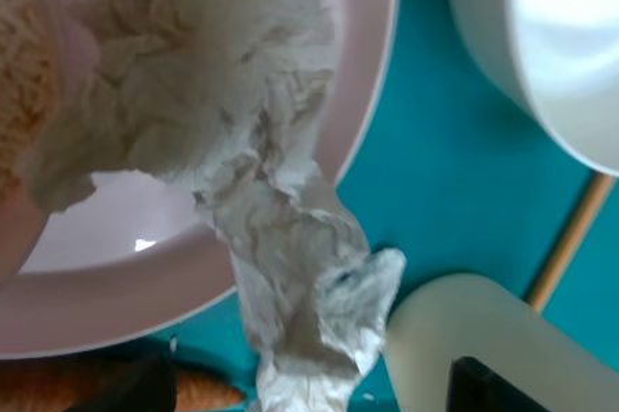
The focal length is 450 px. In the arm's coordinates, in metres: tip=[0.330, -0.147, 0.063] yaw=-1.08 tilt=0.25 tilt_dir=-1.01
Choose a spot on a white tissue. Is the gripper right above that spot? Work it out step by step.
White tissue: at (194, 111)
Spot straight below the gripper: (262, 235)
Gap right in the picture ≈ -0.018 m
Gap up in the picture ≈ 0.054 m
Picture right, in the arm's axes = (cos(yaw), sin(yaw)) = (cos(-1.08), sin(-1.08)) = (0.471, -0.882)
Picture up, in the arm's axes = (-sin(yaw), cos(yaw)) = (0.882, 0.471)
Move = gap right · picture right + gap up · picture up = -0.018 · (0.471, -0.882) + 0.054 · (0.882, 0.471) = (0.039, 0.041) m
Goal = tip + move = (0.330, -0.147) + (0.039, 0.041) = (0.369, -0.106) m
Distance to move = √(0.039² + 0.041²) = 0.057 m
Lined up (within 0.02 m)? 0.057 ≥ 0.02, so no
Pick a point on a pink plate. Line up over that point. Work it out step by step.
Pink plate: at (96, 295)
Spot straight below the gripper: (262, 235)
Gap right in the picture ≈ -0.053 m
Gap up in the picture ≈ -0.008 m
Picture right, in the arm's axes = (cos(yaw), sin(yaw)) = (cos(-1.08), sin(-1.08)) = (0.471, -0.882)
Picture up, in the arm's axes = (-sin(yaw), cos(yaw)) = (0.882, 0.471)
Move = gap right · picture right + gap up · picture up = -0.053 · (0.471, -0.882) + (-0.008) · (0.882, 0.471) = (-0.032, 0.043) m
Goal = tip + move = (0.330, -0.147) + (-0.032, 0.043) = (0.298, -0.104) m
Distance to move = √((-0.032)² + 0.043²) = 0.054 m
Already lined up (within 0.02 m)? 0.054 ≥ 0.02, so no
